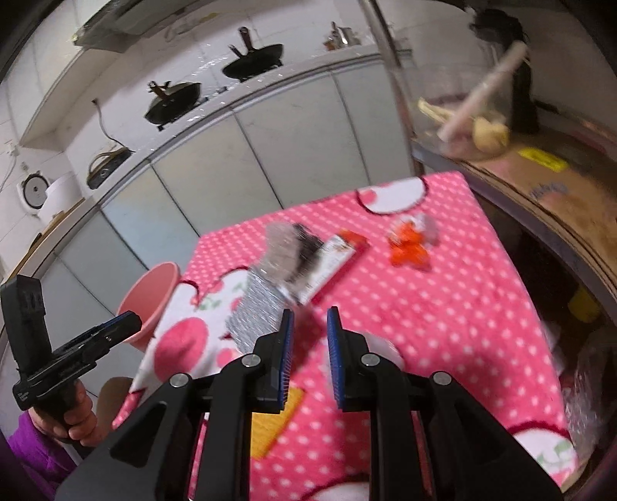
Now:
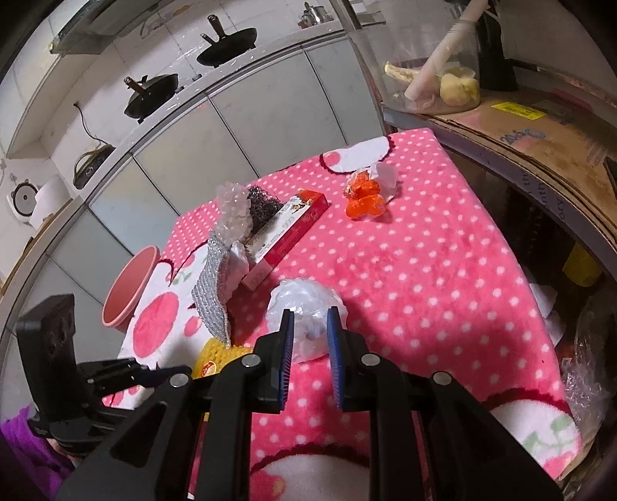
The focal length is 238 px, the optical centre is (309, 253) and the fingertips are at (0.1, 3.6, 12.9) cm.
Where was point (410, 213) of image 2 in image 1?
[447, 263]
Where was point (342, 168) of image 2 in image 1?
[378, 209]
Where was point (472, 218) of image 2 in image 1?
[502, 272]
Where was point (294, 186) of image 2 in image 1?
[331, 222]
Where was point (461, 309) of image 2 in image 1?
[490, 356]
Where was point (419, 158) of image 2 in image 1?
[454, 206]
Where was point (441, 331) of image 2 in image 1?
[473, 375]
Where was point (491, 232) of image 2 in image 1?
[517, 287]
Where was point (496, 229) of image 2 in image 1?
[521, 284]
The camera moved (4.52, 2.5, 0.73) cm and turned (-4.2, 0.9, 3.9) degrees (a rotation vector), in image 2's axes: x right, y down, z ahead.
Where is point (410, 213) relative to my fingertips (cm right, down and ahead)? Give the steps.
Same point in image 1: (447, 263)
Lens distortion: too large to triangulate
Depth by eye ≈ 22.5 cm
Right of the camera ≈ 10.4 cm
Down from the camera ≈ -4.2 cm
Offset = (right, down, depth) - fingertips = (10.4, -4.2, 22.5) - (0.1, 3.6, 12.9) = (10.3, -7.8, 9.6) cm
Between the fingers? no
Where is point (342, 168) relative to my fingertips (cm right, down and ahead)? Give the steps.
Same point in image 1: (378, 209)
Lens distortion: too large to triangulate
Depth by eye ≈ 32.7 cm
Right of the camera ≈ 4.8 cm
Down from the camera ≈ -12.3 cm
Offset = (right, down, depth) - fingertips = (4.8, -12.3, 32.7) - (0.1, 3.6, 12.9) = (4.7, -15.9, 19.8) cm
Between the fingers? no
